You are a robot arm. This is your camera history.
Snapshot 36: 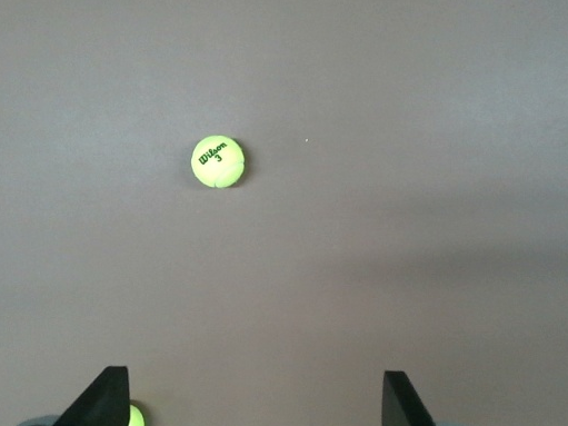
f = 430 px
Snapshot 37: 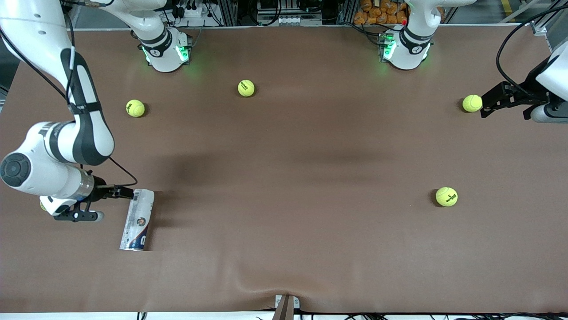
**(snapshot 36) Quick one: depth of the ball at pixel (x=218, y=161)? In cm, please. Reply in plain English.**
The ball at pixel (x=218, y=161) sits 54.9 cm from the camera.

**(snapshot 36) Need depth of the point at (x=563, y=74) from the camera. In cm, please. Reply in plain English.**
The camera's distance to the point at (x=563, y=74) comes out to 58.9 cm.

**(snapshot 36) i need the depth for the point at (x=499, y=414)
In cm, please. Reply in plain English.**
Looking through the camera, the point at (x=499, y=414) is about 64.2 cm away.

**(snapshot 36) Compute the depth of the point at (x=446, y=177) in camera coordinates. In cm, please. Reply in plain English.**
The estimated depth of the point at (x=446, y=177) from the camera is 60.6 cm.

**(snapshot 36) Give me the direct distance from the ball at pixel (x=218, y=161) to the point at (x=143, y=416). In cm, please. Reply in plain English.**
The Euclidean distance from the ball at pixel (x=218, y=161) to the point at (x=143, y=416) measures 41.8 cm.

